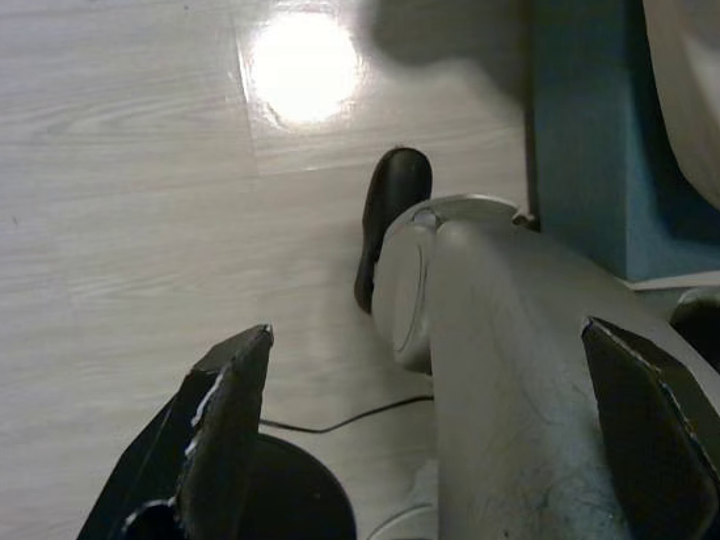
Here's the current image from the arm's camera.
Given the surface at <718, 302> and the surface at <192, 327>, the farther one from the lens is the surface at <192, 327>.
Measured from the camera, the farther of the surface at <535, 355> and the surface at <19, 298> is the surface at <19, 298>.
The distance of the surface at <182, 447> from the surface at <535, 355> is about 9 cm.
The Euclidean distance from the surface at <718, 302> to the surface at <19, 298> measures 68 cm.
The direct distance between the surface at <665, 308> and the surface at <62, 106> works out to 60 cm.
